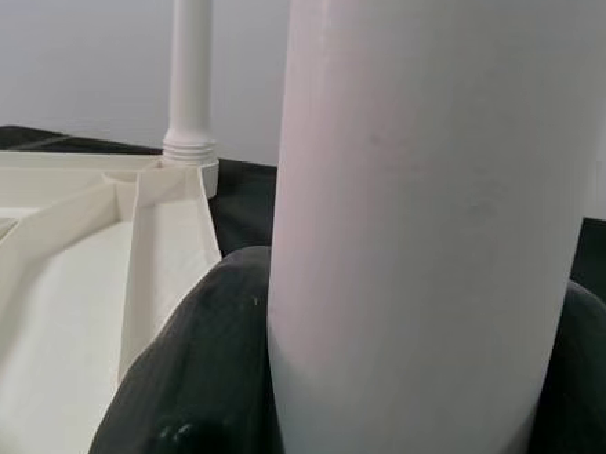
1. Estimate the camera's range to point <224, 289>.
Estimated at 70 mm.
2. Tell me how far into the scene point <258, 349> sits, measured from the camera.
Depth: 64 mm.
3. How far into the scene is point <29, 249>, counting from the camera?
Maybe 359 mm.
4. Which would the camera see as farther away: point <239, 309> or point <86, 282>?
That would be point <86, 282>.
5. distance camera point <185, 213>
449 mm or so.
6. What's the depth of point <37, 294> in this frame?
The depth is 332 mm.
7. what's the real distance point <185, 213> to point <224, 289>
My estimate is 389 mm.
